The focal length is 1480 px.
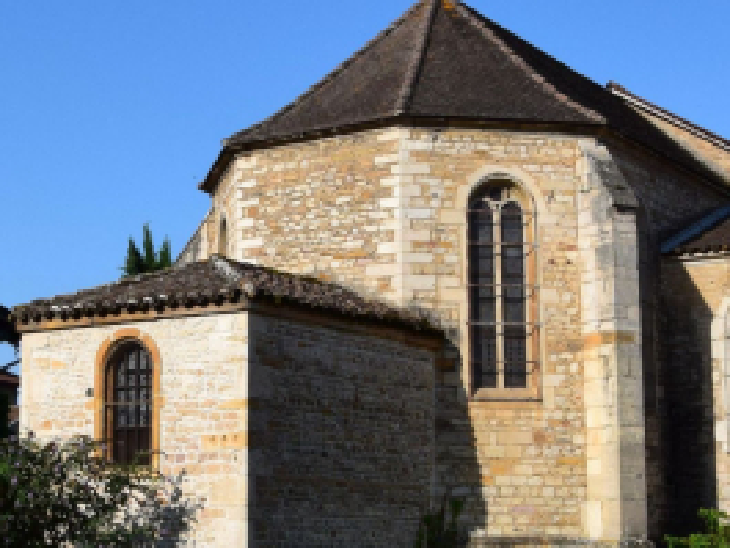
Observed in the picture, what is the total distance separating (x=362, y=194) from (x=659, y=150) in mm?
5376

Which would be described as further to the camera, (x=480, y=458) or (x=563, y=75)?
(x=563, y=75)

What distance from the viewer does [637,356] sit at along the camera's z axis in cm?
2089

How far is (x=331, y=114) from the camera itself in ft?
72.9

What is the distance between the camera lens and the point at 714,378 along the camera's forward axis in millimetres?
22582

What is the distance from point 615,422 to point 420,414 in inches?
107

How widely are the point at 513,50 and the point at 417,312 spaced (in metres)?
5.69

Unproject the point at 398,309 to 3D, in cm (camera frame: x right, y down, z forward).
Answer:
(45, 49, 2039)

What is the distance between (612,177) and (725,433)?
435cm

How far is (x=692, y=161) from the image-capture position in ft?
84.3

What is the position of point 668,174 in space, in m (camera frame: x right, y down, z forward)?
(4.95, -1.63, 24.25)

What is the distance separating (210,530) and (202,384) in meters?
1.69

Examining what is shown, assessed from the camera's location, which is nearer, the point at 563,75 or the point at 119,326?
the point at 119,326

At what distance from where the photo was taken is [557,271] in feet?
69.7

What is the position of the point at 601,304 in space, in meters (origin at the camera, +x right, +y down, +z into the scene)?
(3.34, 0.42, 20.94)

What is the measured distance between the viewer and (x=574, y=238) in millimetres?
21353

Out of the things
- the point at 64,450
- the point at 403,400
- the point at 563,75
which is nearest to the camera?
the point at 64,450

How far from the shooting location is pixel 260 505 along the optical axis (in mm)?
17107

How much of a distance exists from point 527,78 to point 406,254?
3.77 meters

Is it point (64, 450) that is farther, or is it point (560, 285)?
point (560, 285)

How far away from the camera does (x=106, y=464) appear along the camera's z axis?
669 inches

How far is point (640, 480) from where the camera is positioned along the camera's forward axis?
20.5 metres

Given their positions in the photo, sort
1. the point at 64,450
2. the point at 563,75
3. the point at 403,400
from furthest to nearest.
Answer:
the point at 563,75, the point at 403,400, the point at 64,450
